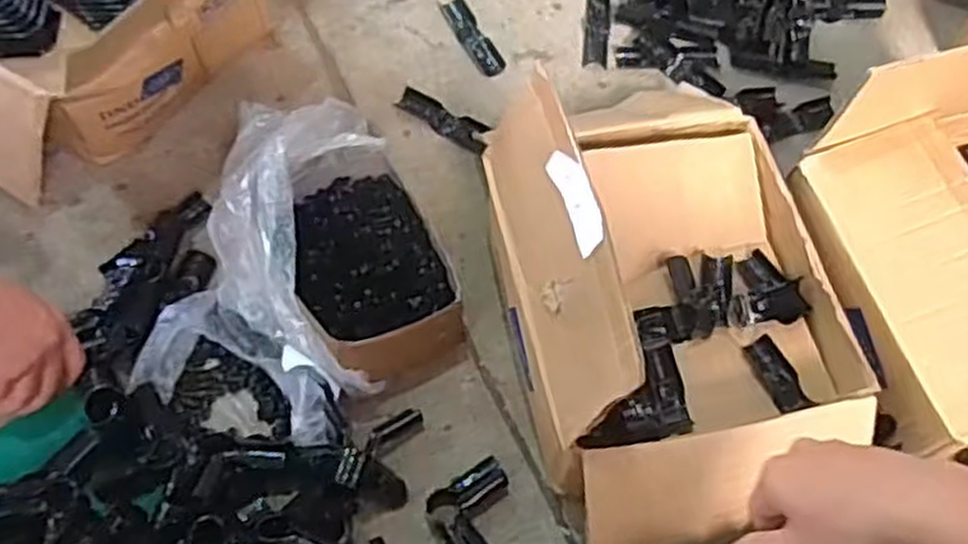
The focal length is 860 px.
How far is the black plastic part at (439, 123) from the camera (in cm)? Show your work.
Edges: (398, 99), (486, 143)
True size ~ 11.7 cm
Size in pixels = sqrt((486 - 398)**2 + (143 - 99)**2) = 98 px
Depth = focal length * true size / size in pixels = 860 * 11.7 / 98 = 102.7 cm
